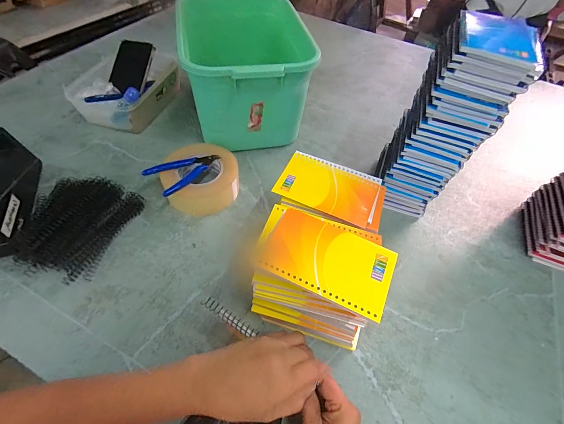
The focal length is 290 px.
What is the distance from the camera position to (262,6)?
0.706 m

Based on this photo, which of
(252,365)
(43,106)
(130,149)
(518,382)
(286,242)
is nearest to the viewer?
(252,365)

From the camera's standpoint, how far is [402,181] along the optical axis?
50.3 cm

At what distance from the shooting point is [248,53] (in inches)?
30.18

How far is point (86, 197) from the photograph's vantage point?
497 millimetres

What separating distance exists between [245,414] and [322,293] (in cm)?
12.1

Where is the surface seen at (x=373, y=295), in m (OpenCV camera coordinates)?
(0.088, 0.081, 0.281)

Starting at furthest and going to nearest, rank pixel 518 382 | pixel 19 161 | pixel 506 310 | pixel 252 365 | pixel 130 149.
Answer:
1. pixel 130 149
2. pixel 19 161
3. pixel 506 310
4. pixel 518 382
5. pixel 252 365

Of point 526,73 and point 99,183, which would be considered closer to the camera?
point 526,73

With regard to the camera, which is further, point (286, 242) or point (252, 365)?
point (286, 242)

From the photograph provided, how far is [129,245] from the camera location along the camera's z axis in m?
0.474

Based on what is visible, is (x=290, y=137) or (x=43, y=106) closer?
(x=290, y=137)

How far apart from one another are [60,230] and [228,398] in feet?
1.268

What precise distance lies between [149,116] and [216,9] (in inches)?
11.39

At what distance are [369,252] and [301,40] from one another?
1.504 ft

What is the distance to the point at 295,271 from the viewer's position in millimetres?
292

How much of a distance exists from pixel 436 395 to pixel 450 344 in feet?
0.237

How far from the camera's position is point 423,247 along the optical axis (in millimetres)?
498

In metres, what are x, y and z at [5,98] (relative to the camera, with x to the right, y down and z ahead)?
(-0.685, -0.280, 0.721)

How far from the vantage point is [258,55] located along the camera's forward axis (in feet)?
2.549

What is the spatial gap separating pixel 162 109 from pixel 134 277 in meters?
0.424

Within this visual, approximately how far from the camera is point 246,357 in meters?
0.272

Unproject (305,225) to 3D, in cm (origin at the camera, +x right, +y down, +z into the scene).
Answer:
(2.6, 1.5, 32.5)
